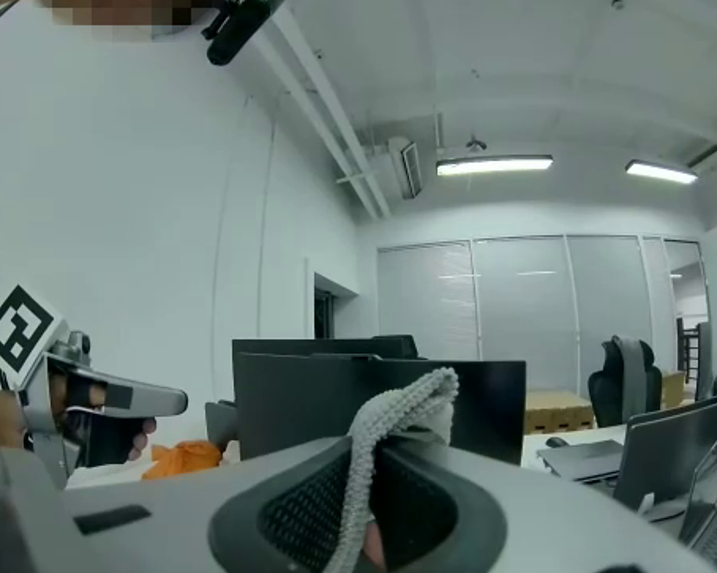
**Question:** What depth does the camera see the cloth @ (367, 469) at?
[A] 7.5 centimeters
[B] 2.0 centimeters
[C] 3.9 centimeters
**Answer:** [A]

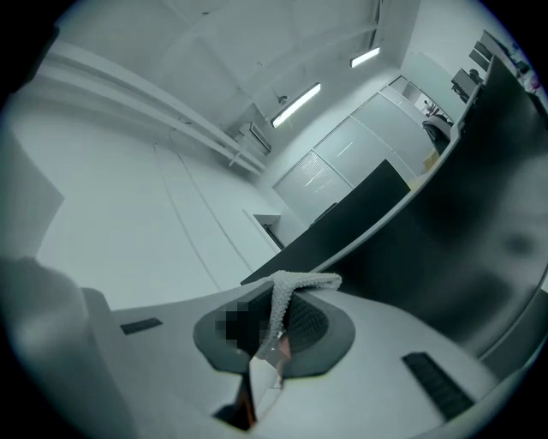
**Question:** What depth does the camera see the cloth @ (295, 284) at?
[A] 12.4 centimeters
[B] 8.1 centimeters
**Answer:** [B]

